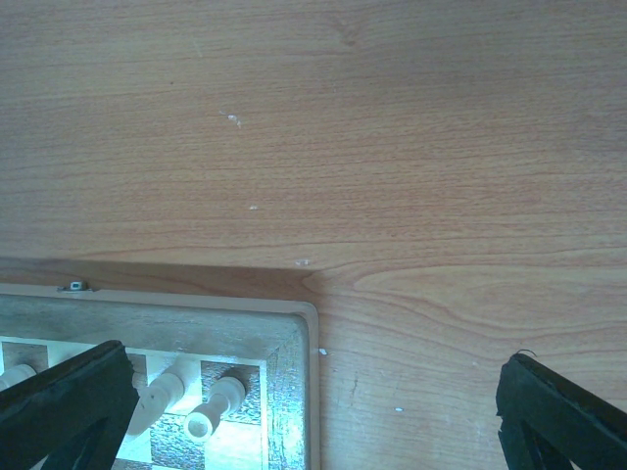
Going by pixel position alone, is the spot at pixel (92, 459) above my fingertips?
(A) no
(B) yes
(A) no
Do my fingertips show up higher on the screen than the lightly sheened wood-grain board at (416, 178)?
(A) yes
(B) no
(B) no
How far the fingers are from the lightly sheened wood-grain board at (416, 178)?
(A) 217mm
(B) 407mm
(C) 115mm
(C) 115mm
